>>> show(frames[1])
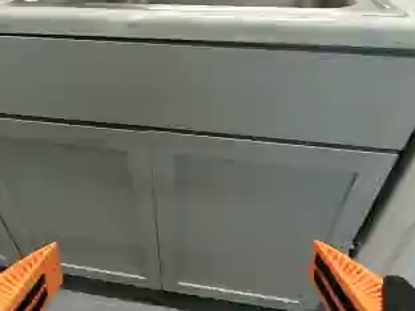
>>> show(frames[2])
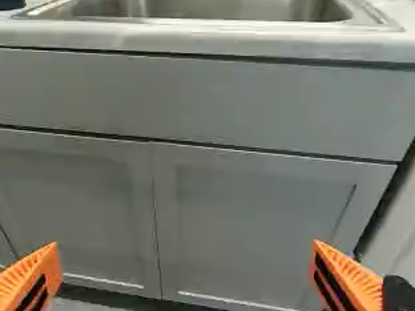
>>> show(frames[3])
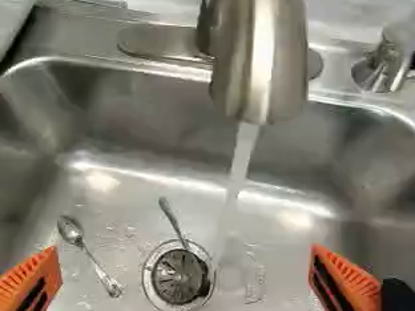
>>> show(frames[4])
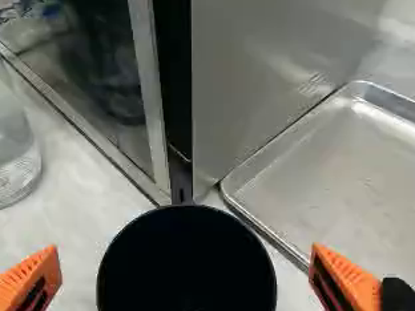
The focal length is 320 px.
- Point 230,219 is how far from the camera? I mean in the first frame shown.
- 28.1 in or so.
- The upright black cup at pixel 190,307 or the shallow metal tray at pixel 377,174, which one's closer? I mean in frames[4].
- It looks like the upright black cup is nearer.
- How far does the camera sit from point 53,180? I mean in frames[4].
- Maybe 15.6 in.
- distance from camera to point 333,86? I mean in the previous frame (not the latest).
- 15.6 in.
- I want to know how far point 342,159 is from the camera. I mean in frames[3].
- Close to 17.6 in.
